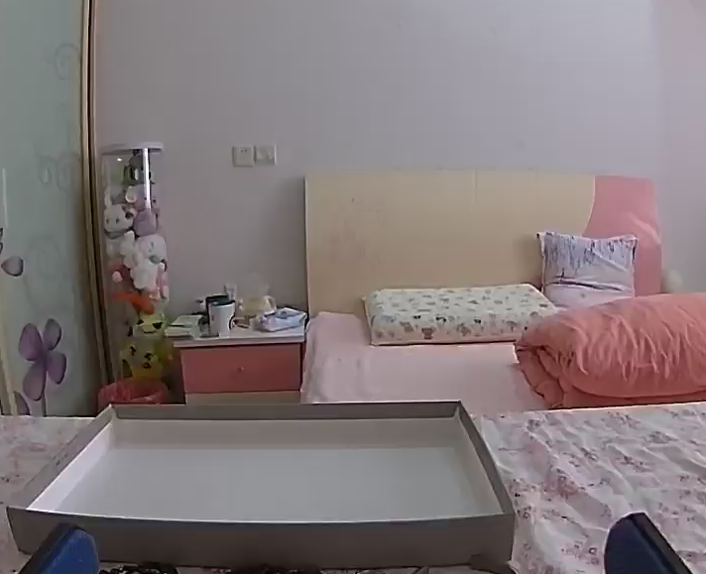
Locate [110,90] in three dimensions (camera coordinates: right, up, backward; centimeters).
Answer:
(-100.0, 83.5, -232.4)

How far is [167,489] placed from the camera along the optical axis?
437mm

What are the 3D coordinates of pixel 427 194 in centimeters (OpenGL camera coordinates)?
(29.1, 36.3, -237.0)

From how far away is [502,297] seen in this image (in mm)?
2186

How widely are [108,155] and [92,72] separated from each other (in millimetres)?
405

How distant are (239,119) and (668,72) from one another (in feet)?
6.225

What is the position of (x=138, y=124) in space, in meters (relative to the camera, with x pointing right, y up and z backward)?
(-0.873, 0.681, -2.349)

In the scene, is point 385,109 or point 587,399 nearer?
point 587,399

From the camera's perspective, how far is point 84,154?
2.292 meters

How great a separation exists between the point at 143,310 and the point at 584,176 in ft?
6.057

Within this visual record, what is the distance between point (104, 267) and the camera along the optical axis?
229.6 cm

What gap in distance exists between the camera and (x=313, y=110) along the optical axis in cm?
237.5

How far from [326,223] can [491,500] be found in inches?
79.33

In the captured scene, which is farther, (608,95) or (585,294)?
(608,95)

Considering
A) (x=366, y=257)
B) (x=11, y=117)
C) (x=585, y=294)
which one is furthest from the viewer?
(x=366, y=257)

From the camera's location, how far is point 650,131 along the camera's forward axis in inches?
95.74

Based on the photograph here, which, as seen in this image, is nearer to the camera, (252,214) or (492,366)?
(492,366)

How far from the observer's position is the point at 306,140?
94.11 inches

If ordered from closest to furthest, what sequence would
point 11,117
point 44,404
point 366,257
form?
1. point 11,117
2. point 44,404
3. point 366,257

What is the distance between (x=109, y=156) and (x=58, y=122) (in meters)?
0.260

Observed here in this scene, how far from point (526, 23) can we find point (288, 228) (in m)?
1.327

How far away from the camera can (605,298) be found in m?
2.181

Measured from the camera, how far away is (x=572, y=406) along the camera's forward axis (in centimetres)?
129.5
